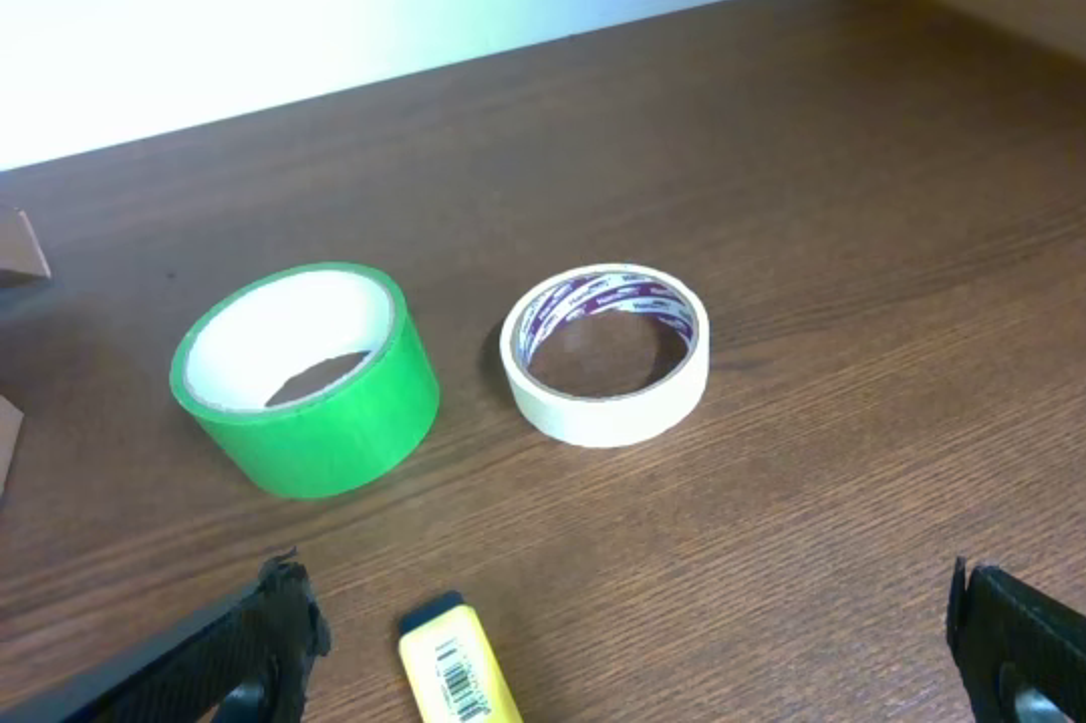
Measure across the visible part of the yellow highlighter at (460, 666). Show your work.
True span ~ 2.4 cm
Endpoints: (414, 687), (491, 654)
Span in the image = sqrt((491 - 414)**2 + (687 - 654)**2) = 84 px
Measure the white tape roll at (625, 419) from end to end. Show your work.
True span ~ 8.6 cm
Endpoints: (502, 355), (708, 355)
Span in the image = 708 - 502 = 206 px
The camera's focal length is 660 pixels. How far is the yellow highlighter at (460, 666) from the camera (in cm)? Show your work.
Depth = focal length * true span / span in the image = 660 * 2.4 / 84 = 18.9 cm
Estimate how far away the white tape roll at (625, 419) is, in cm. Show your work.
Depth = focal length * true span / span in the image = 660 * 8.6 / 206 = 27.6 cm
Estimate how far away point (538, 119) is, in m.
0.481
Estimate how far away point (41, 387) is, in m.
0.318
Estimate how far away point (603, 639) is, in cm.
21.8
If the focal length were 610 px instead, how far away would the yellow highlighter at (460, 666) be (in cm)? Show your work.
Depth = focal length * true span / span in the image = 610 * 2.4 / 84 = 17.4 cm
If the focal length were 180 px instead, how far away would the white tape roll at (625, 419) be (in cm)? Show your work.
Depth = focal length * true span / span in the image = 180 * 8.6 / 206 = 7.5 cm
